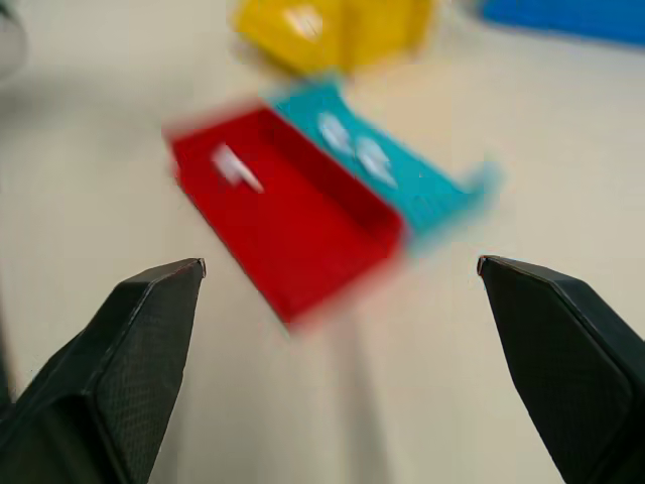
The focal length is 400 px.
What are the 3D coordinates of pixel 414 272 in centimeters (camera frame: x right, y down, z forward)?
(5.6, 1.8, 22.3)

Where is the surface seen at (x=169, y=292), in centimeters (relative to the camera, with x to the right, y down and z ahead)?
(-2.9, 1.1, 8.0)

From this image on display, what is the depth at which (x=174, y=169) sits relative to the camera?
11.21 inches

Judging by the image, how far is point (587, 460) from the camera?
63 millimetres

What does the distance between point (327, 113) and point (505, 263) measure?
0.26 meters

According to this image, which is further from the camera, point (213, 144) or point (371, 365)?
point (213, 144)

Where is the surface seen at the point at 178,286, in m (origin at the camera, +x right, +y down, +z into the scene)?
(-0.030, 0.010, 0.085)

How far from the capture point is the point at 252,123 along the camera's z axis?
29.2 centimetres

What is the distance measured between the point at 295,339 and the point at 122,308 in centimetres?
13.7

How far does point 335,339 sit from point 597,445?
5.59 inches

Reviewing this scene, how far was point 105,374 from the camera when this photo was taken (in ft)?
0.18

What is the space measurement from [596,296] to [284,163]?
0.24m

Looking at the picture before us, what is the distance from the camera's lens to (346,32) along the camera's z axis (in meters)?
0.34

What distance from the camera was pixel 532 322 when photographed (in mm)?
78

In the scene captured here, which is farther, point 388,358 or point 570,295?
point 388,358

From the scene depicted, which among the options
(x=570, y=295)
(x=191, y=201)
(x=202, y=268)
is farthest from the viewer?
(x=191, y=201)

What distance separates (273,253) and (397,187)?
0.10 m

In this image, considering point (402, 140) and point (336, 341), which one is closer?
point (336, 341)

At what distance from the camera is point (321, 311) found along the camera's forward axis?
0.21m

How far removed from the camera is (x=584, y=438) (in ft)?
0.21

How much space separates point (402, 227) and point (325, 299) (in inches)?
2.20

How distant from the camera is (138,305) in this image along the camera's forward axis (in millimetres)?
67

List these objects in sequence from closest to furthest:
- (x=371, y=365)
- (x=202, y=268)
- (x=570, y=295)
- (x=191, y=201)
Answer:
1. (x=570, y=295)
2. (x=202, y=268)
3. (x=371, y=365)
4. (x=191, y=201)
